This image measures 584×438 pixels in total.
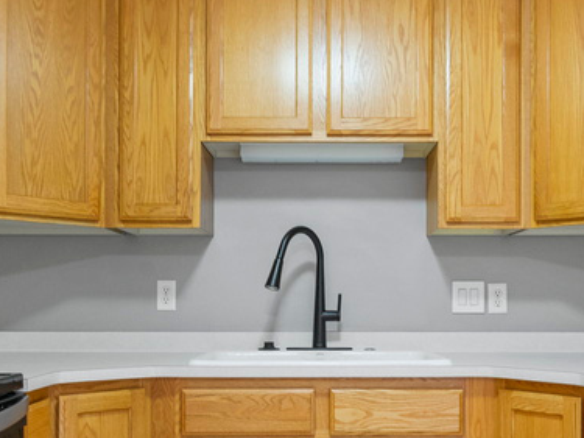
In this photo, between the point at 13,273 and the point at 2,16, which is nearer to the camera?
the point at 2,16

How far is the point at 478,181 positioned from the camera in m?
2.38

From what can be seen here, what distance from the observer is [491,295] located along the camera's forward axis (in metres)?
2.61

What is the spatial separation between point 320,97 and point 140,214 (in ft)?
2.35

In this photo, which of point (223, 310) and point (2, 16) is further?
point (223, 310)

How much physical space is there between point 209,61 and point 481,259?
1.22 meters

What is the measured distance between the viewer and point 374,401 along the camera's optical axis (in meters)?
2.07

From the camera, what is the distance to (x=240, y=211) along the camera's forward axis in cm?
269

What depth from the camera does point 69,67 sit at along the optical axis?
2371 millimetres

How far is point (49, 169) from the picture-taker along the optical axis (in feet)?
7.51

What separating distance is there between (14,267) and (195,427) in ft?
3.43

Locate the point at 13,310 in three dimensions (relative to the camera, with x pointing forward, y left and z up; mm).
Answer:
(2644, 1037, -355)

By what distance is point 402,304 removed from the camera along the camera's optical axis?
2616 mm

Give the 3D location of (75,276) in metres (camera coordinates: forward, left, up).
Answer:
(2.67, 0.81, -0.23)

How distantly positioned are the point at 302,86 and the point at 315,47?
14 cm

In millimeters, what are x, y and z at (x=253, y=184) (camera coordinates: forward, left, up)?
(2700, 141, 117)

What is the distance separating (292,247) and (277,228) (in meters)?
0.09

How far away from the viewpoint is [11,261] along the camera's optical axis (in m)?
2.67

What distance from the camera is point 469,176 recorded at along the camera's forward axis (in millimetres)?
2384

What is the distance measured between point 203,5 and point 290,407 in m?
1.36

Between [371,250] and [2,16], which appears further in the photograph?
[371,250]
